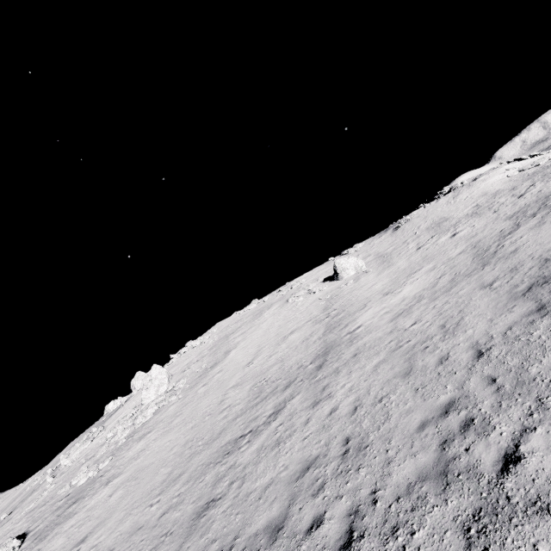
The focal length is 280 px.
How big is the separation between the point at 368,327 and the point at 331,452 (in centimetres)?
861

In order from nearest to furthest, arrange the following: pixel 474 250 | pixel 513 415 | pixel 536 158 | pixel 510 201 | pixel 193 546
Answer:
pixel 513 415 → pixel 193 546 → pixel 474 250 → pixel 510 201 → pixel 536 158

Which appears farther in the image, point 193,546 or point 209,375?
point 209,375

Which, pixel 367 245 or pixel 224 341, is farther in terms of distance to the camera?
pixel 367 245

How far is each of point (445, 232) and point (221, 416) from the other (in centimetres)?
2391

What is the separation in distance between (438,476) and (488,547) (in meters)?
1.45

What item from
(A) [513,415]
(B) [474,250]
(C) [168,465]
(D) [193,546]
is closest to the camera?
(A) [513,415]

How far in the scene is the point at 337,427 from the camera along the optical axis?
8.92 m

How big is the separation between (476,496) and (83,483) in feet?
82.0

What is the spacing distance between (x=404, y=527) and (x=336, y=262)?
25.9 metres

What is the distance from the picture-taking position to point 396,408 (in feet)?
26.0

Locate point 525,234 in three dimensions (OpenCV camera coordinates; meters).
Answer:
(12.67, -2.07, 13.95)

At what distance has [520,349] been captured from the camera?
6996mm

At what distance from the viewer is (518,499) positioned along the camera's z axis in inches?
164

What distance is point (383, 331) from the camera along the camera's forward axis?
13680mm

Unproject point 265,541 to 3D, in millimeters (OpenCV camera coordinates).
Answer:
(-234, 6290, 6504)

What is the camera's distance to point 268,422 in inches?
483

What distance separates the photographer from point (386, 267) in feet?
82.5

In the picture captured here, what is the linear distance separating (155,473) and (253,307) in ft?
86.7

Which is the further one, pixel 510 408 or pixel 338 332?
pixel 338 332

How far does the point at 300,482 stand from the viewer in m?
7.62

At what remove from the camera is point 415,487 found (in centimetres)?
539

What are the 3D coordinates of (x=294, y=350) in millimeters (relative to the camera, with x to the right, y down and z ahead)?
(1283, 5221, 19094)
